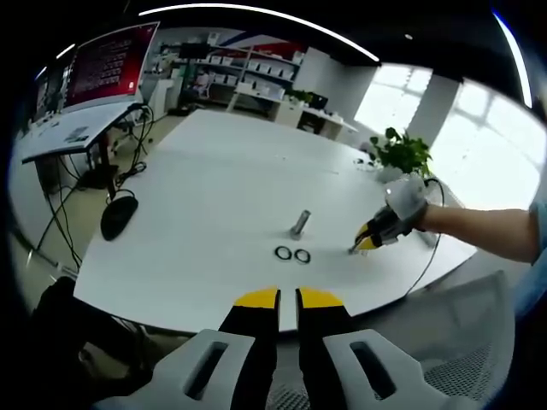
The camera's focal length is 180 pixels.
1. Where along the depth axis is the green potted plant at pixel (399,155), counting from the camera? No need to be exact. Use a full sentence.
The range from the camera to the green potted plant at pixel (399,155) is 85 centimeters.
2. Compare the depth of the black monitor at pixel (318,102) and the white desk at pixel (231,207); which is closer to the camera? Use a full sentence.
Comparing the black monitor at pixel (318,102) and the white desk at pixel (231,207), the smaller distance from the camera belongs to the white desk.
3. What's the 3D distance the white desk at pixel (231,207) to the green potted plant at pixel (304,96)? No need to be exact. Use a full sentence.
The vector from the white desk at pixel (231,207) to the green potted plant at pixel (304,96) has a length of 338 centimeters.
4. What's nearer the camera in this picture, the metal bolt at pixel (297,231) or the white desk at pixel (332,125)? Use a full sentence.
The metal bolt at pixel (297,231) and the white desk at pixel (332,125) differ in depth, and the closer of them is the metal bolt.
